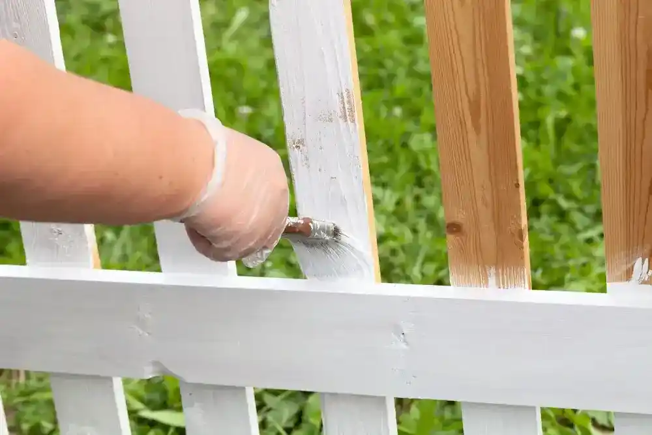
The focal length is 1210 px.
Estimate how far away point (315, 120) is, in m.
1.138
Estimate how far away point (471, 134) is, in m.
1.094
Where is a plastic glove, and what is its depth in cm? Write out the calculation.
Position in the image: (238, 197)
Endpoints: (236, 132), (240, 258)
Size in pixels = √((240 - 236)² + (258 - 132)²) = 126 px
Real size ≈ 10.5 cm
Depth = focal length · real size / size in pixels = 1210 · 10.5 / 126 = 100.8 cm
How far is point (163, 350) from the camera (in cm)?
126.4
